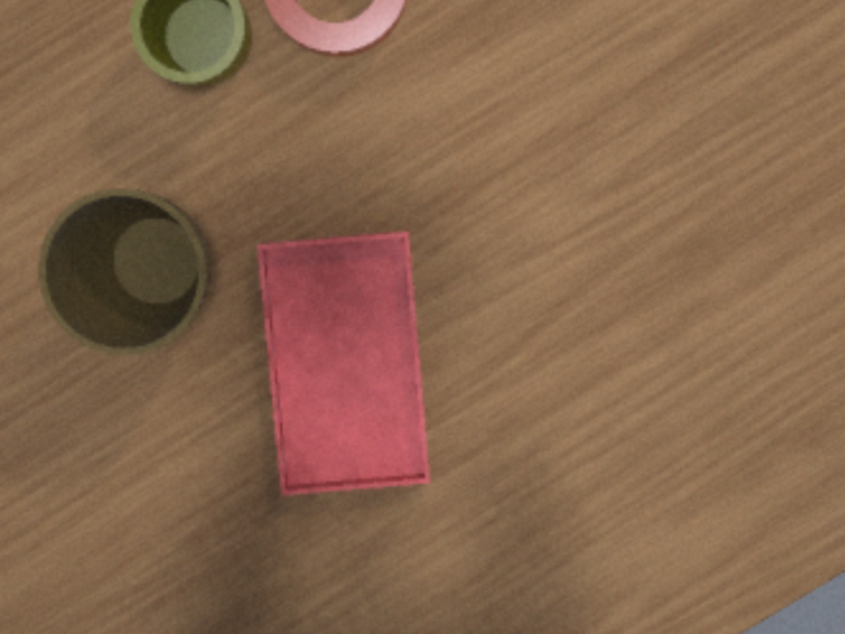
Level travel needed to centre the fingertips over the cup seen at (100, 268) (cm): 10.2
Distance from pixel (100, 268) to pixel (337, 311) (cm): 8.8
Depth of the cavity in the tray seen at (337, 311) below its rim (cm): 0.8
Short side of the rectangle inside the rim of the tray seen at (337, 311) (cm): 5.2
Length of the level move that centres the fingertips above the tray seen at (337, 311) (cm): 2.9
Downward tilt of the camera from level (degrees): 83
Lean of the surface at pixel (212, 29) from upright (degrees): 90
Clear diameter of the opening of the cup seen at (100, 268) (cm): 5.0
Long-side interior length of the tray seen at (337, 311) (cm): 9.1
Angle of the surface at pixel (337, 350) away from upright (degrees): 90
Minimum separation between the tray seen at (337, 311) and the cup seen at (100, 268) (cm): 1.8
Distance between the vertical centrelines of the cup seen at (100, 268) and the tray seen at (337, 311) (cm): 8.0
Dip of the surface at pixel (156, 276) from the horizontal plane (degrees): 0
